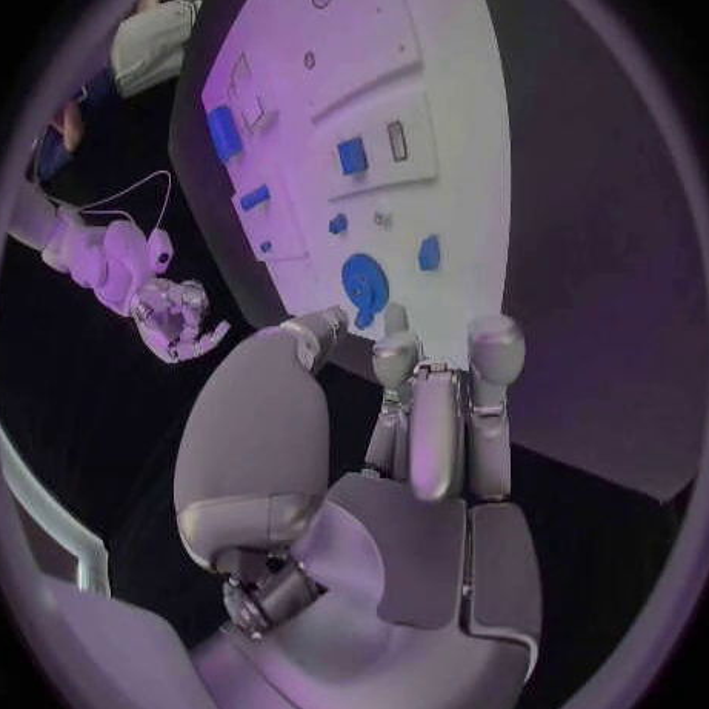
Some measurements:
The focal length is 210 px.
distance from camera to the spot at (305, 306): 359 mm
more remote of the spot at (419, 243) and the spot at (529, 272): the spot at (419, 243)
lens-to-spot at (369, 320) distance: 245 mm
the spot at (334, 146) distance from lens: 152 mm
